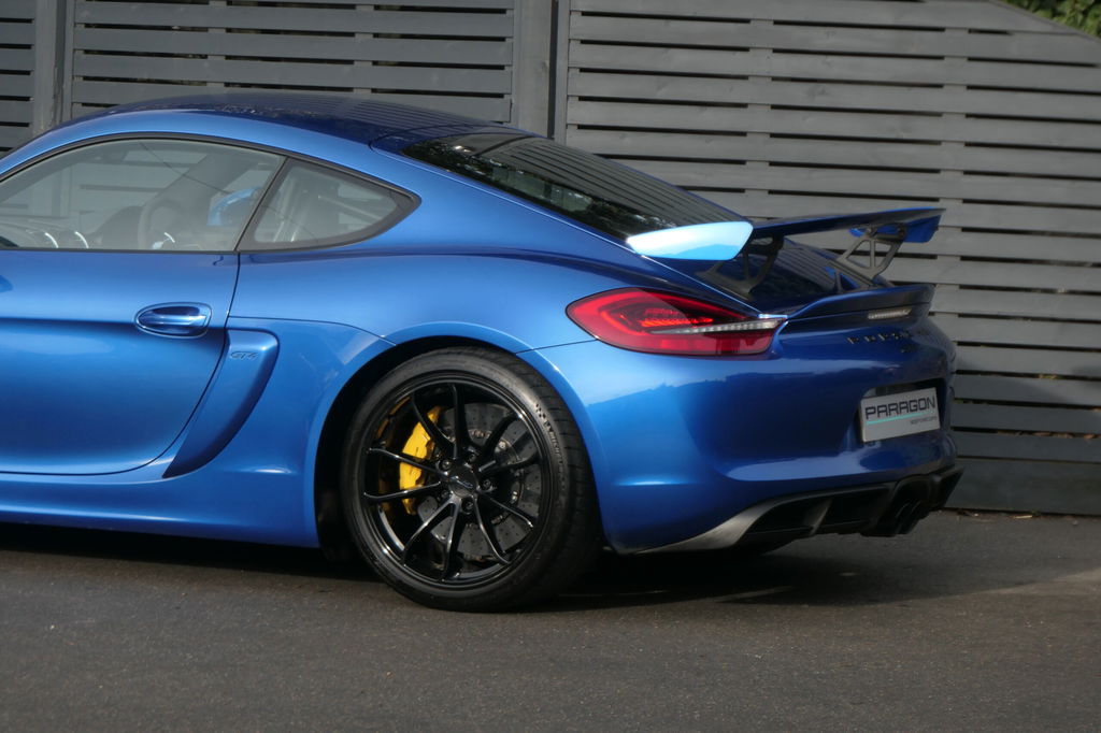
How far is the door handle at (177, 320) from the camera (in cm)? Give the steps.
Edges: (135, 320), (209, 320)
Real size: about 19.3 cm
Apparent size = 209 - 135 = 74 px
Focal length: about 5780 px
Distance = focal length * real size / apparent size = 5780 * 19.3 / 74 = 1507.5 cm
